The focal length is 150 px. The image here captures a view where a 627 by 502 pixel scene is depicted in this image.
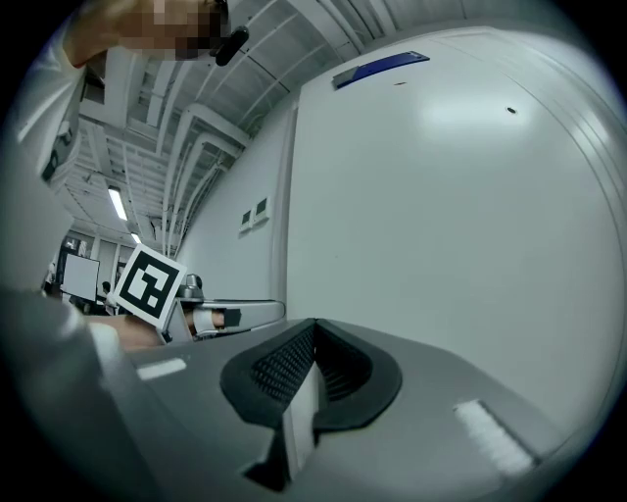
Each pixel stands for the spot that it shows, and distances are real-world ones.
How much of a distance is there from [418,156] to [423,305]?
0.602 feet

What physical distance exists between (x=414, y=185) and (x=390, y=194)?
0.106 ft

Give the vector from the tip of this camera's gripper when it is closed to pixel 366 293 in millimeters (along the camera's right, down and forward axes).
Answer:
(64, 1, 51)

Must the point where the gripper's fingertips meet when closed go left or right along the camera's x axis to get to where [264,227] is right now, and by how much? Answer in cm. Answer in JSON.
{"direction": "left", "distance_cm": 16.0}

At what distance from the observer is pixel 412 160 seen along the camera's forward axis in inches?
6.29

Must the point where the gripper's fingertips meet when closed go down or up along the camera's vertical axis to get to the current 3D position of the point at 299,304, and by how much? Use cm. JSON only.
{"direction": "down", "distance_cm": 3.1}

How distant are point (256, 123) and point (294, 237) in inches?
46.88

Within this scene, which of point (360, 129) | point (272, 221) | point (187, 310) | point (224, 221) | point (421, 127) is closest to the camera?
point (187, 310)

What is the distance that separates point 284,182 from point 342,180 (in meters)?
0.283

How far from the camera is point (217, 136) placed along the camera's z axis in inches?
30.69

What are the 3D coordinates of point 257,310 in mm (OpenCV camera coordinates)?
(-69, 75, 156)

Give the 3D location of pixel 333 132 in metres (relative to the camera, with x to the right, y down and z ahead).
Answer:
(0.033, -0.225, 0.252)

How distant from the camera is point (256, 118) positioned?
865 millimetres

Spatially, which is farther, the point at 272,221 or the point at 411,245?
the point at 272,221

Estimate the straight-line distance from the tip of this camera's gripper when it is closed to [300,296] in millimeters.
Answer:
102

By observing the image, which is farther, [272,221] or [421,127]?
[272,221]

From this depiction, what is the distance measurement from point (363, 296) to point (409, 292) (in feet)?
0.164

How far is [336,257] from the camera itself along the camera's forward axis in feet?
0.623

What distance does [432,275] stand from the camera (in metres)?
0.126

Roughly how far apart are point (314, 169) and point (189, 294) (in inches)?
10.39

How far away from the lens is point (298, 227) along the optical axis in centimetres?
23.8

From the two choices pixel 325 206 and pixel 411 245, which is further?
pixel 325 206

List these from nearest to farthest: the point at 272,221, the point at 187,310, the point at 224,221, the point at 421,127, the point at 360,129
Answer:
the point at 187,310, the point at 421,127, the point at 360,129, the point at 272,221, the point at 224,221

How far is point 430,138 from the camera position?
149 millimetres

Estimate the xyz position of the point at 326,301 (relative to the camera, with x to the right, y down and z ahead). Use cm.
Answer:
(1.3, 7.1, 18.1)

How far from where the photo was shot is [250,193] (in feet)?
1.939

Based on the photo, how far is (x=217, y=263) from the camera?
67.3cm
